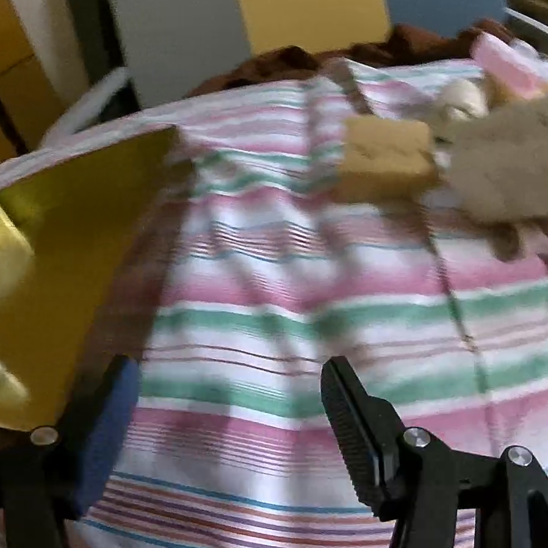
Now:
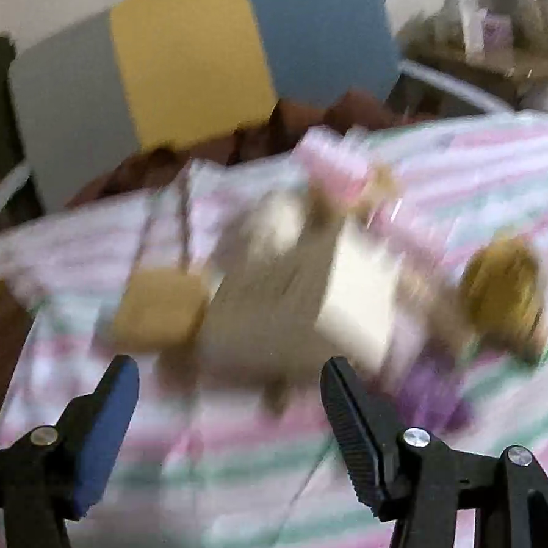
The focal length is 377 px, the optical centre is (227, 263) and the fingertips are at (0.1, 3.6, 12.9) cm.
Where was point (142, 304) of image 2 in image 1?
[370, 147]
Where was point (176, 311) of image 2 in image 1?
[408, 155]
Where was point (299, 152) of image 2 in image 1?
[475, 51]
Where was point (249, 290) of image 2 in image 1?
[496, 133]
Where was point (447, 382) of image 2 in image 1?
out of view
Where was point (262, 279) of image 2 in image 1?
[508, 124]
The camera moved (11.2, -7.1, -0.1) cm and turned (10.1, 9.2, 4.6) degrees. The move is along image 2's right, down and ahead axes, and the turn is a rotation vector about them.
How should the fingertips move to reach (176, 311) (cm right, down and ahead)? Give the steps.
Same point in image 1: (408, 155)
Lens distortion: too large to triangulate
Estimated depth ≈ 25.2 cm
Right of the camera = (x − centre x) × depth / focal length = (176 − 227) × 25.2 / 377 = -3.4 cm
Down from the camera = (y − centre y) × depth / focal length = (311 − 263) × 25.2 / 377 = 3.2 cm
Offset = (right, down, depth) − fingertips = (-3.4, 3.2, 25.2) − (0.1, 3.6, 12.9) = (-3.5, -0.4, 12.3) cm
Would the fingertips close on that exact spot? no
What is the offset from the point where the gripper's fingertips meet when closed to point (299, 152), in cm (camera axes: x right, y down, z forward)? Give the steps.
Same point in image 1: (475, 51)
Lens distortion: too large to triangulate
Estimated depth ≈ 30.7 cm
Right of the camera ≈ 6.1 cm
Down from the camera ≈ -9.5 cm
Offset = (right, down, depth) − fingertips = (6.1, -9.5, 30.7) − (0.1, 3.6, 12.9) = (6.0, -13.1, 17.8) cm
Would the fingertips close on that exact spot? no
